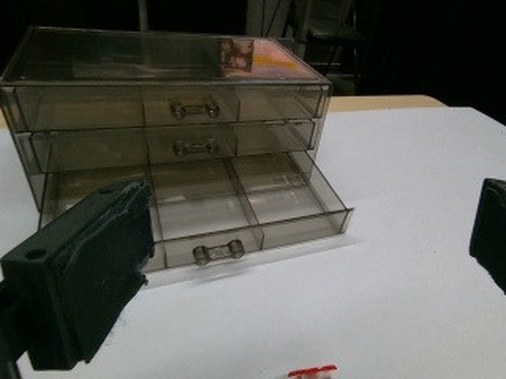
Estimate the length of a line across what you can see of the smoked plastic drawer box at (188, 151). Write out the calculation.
Physical size ~ 23.1 cm
Edge pixels: (17, 145), (314, 157)
Size in the image = sqrt((314 - 17)**2 + (157 - 145)**2) = 297 px
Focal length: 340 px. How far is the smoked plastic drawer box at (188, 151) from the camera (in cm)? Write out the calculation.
Depth = focal length * physical size / size in the image = 340 * 23.1 / 297 = 26.4 cm
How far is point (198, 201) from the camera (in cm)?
30.0
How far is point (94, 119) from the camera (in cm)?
23.3
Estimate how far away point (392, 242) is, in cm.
30.2
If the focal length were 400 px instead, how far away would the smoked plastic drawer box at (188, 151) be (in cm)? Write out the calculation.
Depth = focal length * physical size / size in the image = 400 * 23.1 / 297 = 31.1 cm
